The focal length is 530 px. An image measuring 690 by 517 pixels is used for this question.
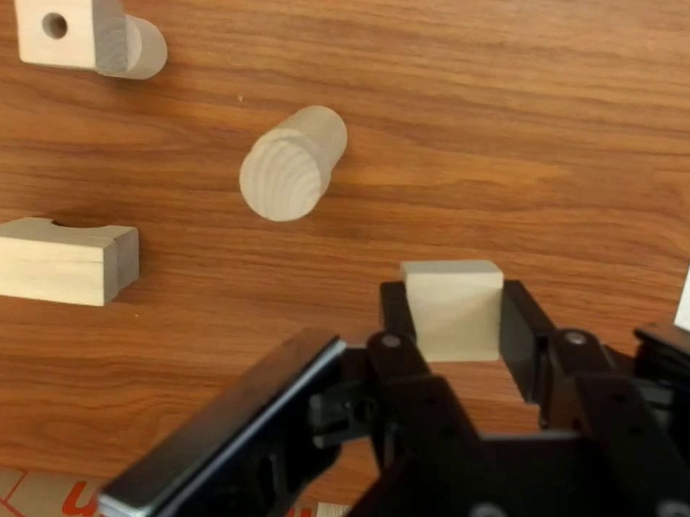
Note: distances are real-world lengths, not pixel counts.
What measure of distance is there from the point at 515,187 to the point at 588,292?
71 mm

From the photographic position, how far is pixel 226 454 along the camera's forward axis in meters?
0.089

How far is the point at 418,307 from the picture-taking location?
6.50 inches

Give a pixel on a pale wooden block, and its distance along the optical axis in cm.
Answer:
(459, 317), 16.6 cm

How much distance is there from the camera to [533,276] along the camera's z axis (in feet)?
0.924

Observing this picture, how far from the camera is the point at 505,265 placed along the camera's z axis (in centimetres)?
28.1

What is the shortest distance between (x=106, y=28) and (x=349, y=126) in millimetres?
114

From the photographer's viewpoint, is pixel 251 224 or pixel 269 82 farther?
pixel 251 224

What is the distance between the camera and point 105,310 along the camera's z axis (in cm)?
31.1

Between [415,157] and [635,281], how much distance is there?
5.36 inches

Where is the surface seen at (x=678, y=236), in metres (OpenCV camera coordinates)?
(0.175, -0.012, 0.268)

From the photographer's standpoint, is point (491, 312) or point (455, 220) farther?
point (455, 220)

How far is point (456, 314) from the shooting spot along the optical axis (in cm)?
16.6

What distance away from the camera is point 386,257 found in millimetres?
287

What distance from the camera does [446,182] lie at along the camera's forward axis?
0.895 ft

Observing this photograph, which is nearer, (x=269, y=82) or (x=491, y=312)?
(x=491, y=312)

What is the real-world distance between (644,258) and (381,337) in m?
0.210

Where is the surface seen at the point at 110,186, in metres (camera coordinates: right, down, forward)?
(-0.126, -0.039, 0.291)
